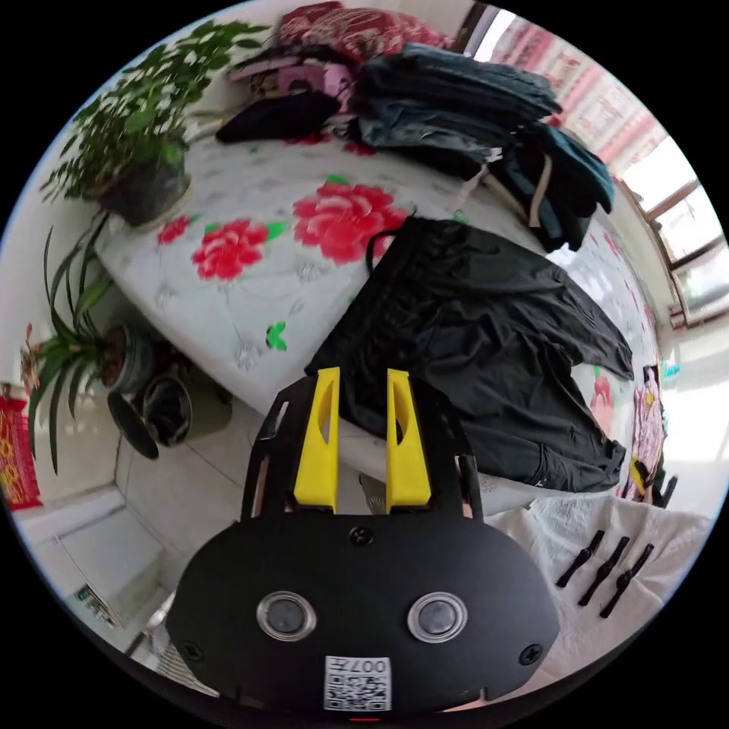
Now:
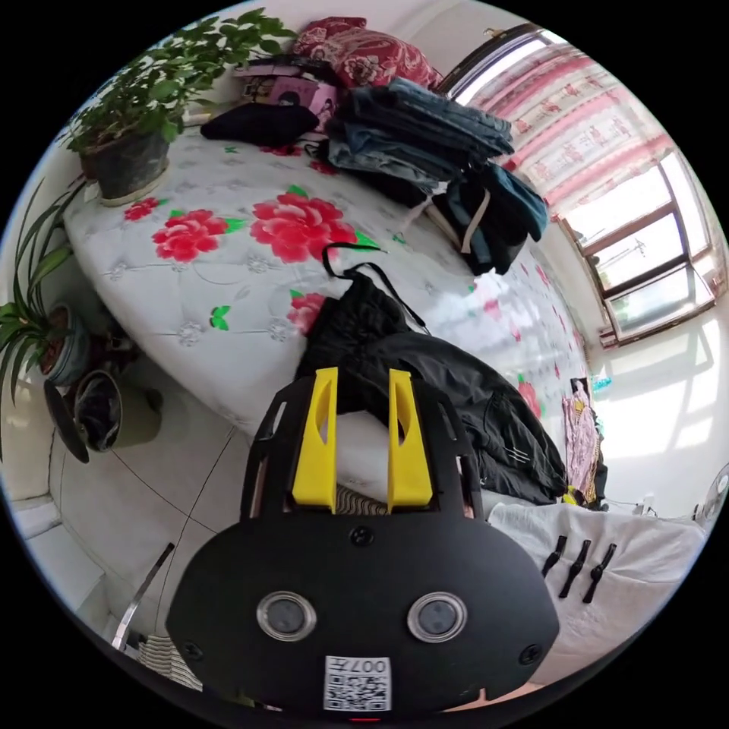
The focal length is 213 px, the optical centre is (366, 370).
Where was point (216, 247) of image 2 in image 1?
[260, 259]
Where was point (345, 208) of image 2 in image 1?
[395, 190]
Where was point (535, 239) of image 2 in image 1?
[607, 210]
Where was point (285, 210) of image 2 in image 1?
[327, 204]
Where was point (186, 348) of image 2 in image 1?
[246, 372]
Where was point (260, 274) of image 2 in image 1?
[312, 282]
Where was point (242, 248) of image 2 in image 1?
[289, 255]
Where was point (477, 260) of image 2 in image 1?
[548, 234]
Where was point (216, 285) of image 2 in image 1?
[267, 302]
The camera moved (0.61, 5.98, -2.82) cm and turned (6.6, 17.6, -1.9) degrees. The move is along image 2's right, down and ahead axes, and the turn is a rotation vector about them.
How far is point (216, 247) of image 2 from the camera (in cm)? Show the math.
Same point in image 1: (260, 259)
Lens distortion: too large to triangulate
Depth: about 31.2 cm
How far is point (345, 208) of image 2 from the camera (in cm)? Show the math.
Same point in image 1: (395, 190)
Lens distortion: too large to triangulate
Depth: about 49.3 cm
